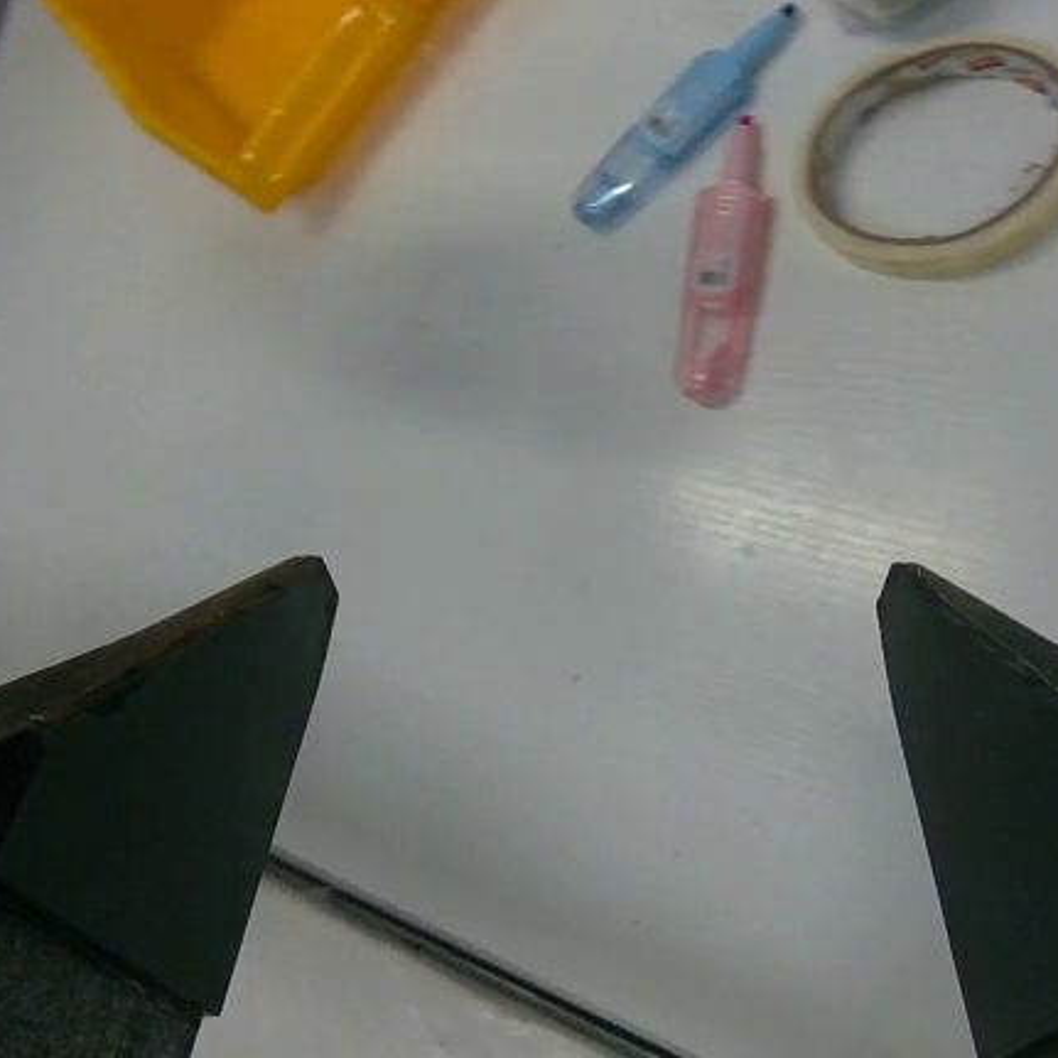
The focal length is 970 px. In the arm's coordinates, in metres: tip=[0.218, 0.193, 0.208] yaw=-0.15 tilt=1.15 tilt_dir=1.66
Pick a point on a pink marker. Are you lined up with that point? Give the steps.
Pink marker: at (727, 249)
Where the gripper would land if lowered straight down: (894, 635)
Gap right in the picture ≈ -0.051 m
Gap up in the picture ≈ 0.141 m
Picture right, in the arm's axes = (cos(yaw), sin(yaw)) = (cos(-0.15), sin(-0.15)) = (0.989, -0.149)
Picture up, in the arm's axes = (-sin(yaw), cos(yaw)) = (0.149, 0.989)
Move = gap right · picture right + gap up · picture up = -0.051 · (0.989, -0.149) + 0.141 · (0.149, 0.989) = (-0.029, 0.147) m
Target = tip + move = (0.218, 0.193) + (-0.029, 0.147) = (0.189, 0.340) m
Length of the move = √((-0.029)² + 0.147²) = 0.150 m
Lined up (within 0.02 m)? 0.150 ≥ 0.02, so no
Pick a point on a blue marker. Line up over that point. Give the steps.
Blue marker: at (710, 89)
Where the gripper would land if lowered straight down: (894, 635)
Gap right in the picture ≈ -0.056 m
Gap up in the picture ≈ 0.210 m
Picture right, in the arm's axes = (cos(yaw), sin(yaw)) = (cos(-0.15), sin(-0.15)) = (0.989, -0.149)
Picture up, in the arm's axes = (-sin(yaw), cos(yaw)) = (0.149, 0.989)
Move = gap right · picture right + gap up · picture up = -0.056 · (0.989, -0.149) + 0.210 · (0.149, 0.989) = (-0.024, 0.216) m
Target = tip + move = (0.218, 0.193) + (-0.024, 0.216) = (0.194, 0.409) m
Length of the move = √((-0.024)² + 0.216²) = 0.217 m
Lined up already (within 0.02 m)? 0.217 ≥ 0.02, so no
